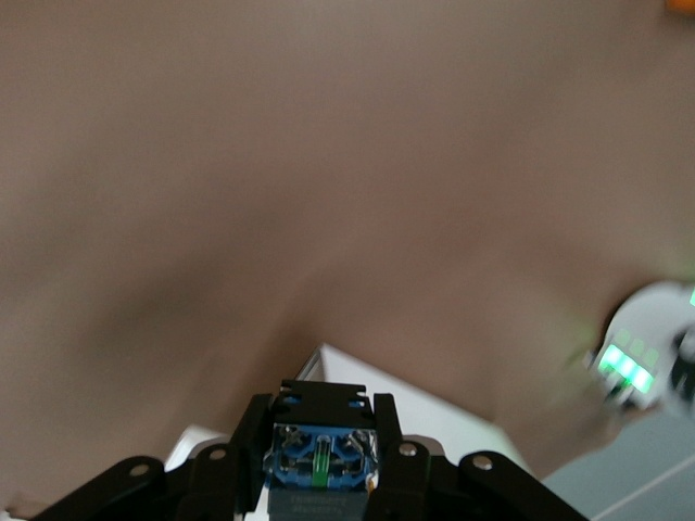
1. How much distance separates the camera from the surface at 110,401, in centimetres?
58.9 cm.
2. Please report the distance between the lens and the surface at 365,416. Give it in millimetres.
144 mm.
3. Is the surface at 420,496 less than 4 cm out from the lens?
No.
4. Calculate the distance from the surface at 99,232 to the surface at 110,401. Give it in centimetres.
25.4 cm.
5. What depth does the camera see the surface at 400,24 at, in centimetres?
44.6 cm.
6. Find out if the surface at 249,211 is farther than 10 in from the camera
Yes.
